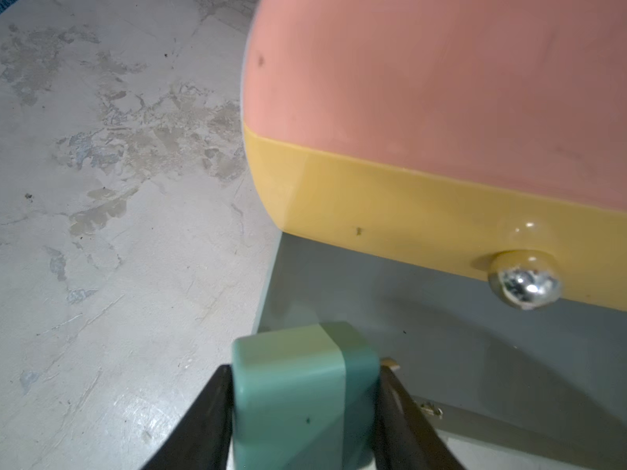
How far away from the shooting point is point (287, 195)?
4.04 inches

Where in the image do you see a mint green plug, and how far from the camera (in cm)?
(299,391), 8.0 cm

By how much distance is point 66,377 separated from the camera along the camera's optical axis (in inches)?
8.70

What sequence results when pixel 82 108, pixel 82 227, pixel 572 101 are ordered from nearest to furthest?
pixel 572 101
pixel 82 227
pixel 82 108

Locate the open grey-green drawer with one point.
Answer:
[461,338]

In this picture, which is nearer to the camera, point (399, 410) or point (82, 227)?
point (399, 410)

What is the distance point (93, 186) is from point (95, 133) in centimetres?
6.6

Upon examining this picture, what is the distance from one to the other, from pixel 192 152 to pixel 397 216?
263mm

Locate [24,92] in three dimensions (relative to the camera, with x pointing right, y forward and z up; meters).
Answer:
(-0.356, 0.310, 0.164)

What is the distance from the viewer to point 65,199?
26.9 centimetres

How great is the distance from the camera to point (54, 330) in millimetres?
232

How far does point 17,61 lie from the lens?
0.324 meters

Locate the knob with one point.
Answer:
(524, 281)

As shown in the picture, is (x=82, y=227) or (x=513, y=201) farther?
(x=82, y=227)

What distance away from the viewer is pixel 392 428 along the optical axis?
77mm

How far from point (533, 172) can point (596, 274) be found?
0.074 metres

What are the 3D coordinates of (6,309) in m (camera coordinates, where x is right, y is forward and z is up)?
(-0.288, 0.237, -0.065)

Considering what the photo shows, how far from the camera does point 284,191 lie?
101 millimetres

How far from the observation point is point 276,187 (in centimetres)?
10.0

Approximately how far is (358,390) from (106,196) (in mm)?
310
